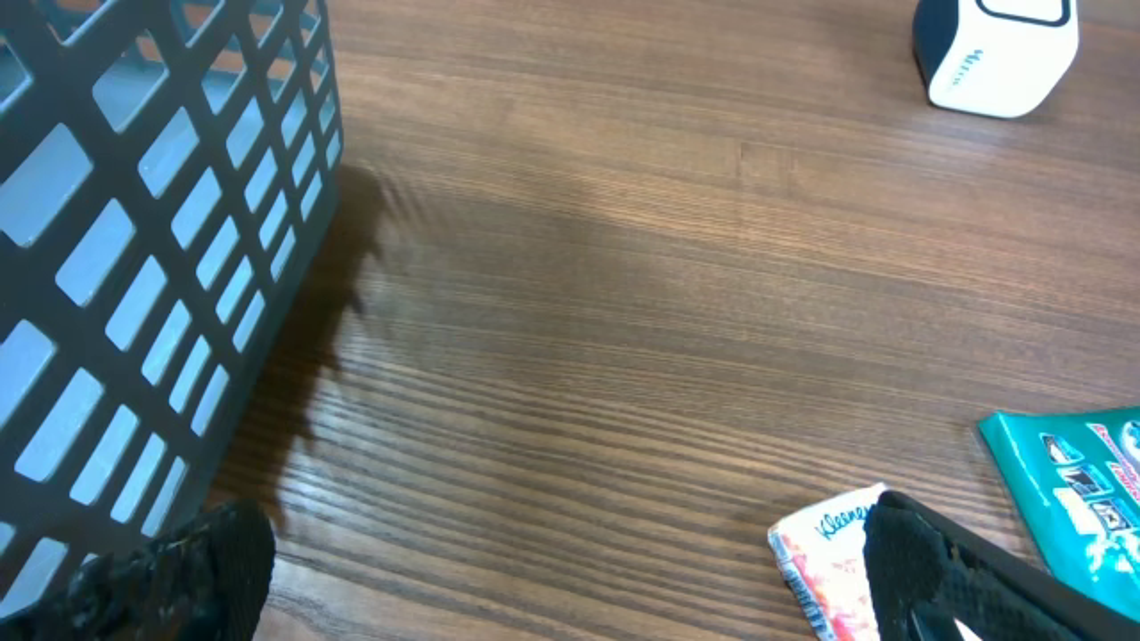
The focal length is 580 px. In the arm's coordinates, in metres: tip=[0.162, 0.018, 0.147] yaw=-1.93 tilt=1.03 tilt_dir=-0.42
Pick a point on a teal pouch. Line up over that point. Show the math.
Teal pouch: at (1066, 456)
Going straight down, the gripper lands at: (528, 624)
Gap right in the picture ~ 0.258 m
Gap up in the picture ~ 0.075 m
Picture right, in the arm's axes = (cos(yaw), sin(yaw)) = (cos(-1.93), sin(-1.93)) = (-0.352, -0.936)
Picture up, in the arm's axes = (-sin(yaw), cos(yaw)) = (0.936, -0.352)
Move = gap right * picture right + gap up * picture up = 0.258 * (-0.352, -0.936) + 0.075 * (0.936, -0.352) = (-0.021, -0.268) m
New position = tip + move = (0.162, 0.018) + (-0.021, -0.268) = (0.141, -0.250) m
Distance to move = sqrt((-0.021)**2 + (-0.268)**2) = 0.269 m
Lined up to begin with (within 0.02 m)? 0.269 >= 0.02, so no
